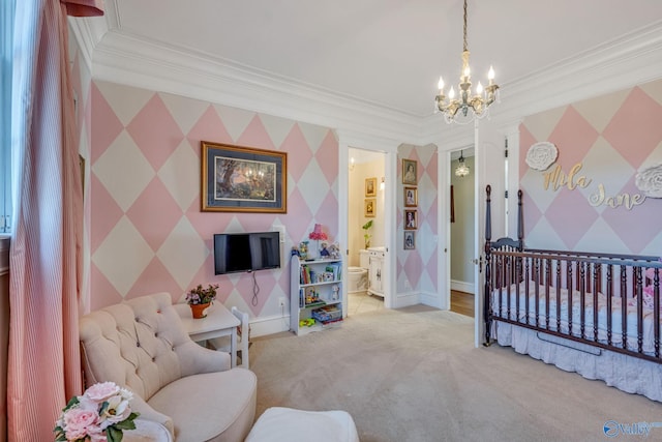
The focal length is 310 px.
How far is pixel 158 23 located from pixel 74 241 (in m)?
1.94

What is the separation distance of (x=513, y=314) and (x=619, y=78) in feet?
7.85

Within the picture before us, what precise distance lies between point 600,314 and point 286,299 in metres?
2.88

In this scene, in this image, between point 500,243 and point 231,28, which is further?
point 500,243

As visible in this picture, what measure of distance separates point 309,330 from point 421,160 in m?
3.01

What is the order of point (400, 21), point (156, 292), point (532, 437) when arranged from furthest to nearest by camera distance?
1. point (156, 292)
2. point (400, 21)
3. point (532, 437)

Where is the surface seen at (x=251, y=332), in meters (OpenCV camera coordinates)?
(-0.85, 1.20, 3.38)

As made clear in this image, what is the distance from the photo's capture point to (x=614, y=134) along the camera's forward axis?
115 inches

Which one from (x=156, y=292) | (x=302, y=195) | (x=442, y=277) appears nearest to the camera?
(x=156, y=292)

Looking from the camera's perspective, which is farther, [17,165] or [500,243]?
[500,243]

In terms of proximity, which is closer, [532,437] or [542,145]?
[532,437]

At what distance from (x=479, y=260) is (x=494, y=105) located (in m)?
2.01

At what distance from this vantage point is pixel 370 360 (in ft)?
9.25

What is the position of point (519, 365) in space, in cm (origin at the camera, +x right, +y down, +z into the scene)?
(163, 125, 270)

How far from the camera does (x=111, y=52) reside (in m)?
2.66

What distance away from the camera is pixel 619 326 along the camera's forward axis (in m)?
2.37

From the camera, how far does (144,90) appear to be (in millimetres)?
2852

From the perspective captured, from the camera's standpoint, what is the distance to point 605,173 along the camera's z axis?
9.77 ft

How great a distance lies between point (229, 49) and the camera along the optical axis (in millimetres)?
2816

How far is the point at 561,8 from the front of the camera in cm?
225

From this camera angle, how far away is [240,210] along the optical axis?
3.31 meters

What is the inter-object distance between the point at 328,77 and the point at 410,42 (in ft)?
3.18

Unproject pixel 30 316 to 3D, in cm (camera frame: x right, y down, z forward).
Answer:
(-110, 35, 115)
